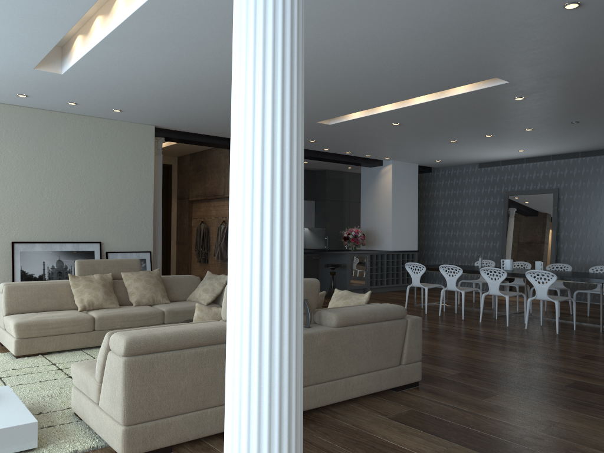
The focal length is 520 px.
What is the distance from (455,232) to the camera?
12.7 m

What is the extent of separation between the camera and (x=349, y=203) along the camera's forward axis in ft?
46.6

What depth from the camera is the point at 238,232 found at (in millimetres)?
1141

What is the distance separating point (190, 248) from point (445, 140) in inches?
226

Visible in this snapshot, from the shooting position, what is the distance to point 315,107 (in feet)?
23.1

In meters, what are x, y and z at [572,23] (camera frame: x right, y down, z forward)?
(2.18, -1.63, 4.22)

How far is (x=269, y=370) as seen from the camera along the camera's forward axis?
111 cm

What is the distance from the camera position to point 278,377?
1115mm

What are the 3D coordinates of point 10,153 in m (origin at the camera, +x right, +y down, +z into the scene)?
(-3.94, -0.99, 7.09)

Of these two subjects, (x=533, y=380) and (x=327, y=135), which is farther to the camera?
(x=327, y=135)

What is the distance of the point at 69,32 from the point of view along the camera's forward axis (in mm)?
5308

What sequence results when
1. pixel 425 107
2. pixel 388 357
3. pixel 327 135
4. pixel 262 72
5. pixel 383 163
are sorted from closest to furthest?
1. pixel 262 72
2. pixel 388 357
3. pixel 425 107
4. pixel 327 135
5. pixel 383 163

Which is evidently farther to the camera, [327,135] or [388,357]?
[327,135]

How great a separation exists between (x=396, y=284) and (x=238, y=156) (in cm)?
1137

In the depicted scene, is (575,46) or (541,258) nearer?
(575,46)

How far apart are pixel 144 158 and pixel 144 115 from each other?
81 centimetres

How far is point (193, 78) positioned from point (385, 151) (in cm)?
565

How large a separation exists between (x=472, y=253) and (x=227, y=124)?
699 cm

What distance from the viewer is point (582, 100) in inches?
258

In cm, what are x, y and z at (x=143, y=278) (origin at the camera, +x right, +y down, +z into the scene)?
(-196, 64, 645)

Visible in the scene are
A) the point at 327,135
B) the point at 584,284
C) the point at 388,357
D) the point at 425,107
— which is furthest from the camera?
the point at 584,284

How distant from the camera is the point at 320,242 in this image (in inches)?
543

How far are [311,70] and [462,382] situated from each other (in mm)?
3391
